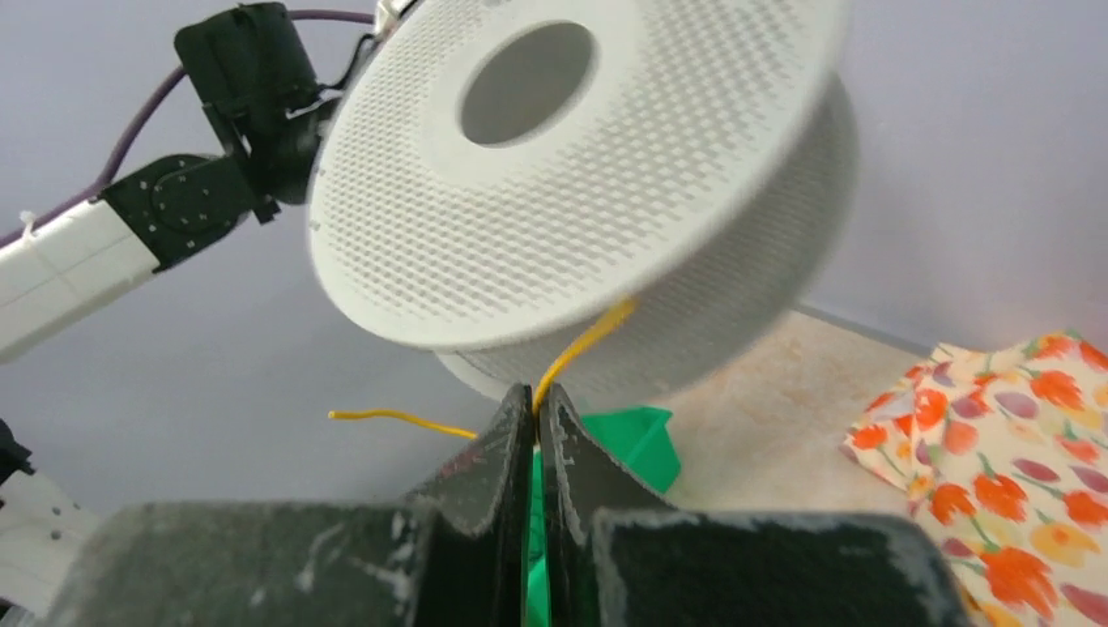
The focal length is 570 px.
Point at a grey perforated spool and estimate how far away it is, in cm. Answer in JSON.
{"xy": [498, 221], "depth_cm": 16.6}
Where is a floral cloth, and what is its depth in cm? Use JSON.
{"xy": [983, 436], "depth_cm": 42.0}
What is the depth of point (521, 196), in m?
0.166
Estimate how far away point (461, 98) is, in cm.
20.4
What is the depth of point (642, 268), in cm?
13.5
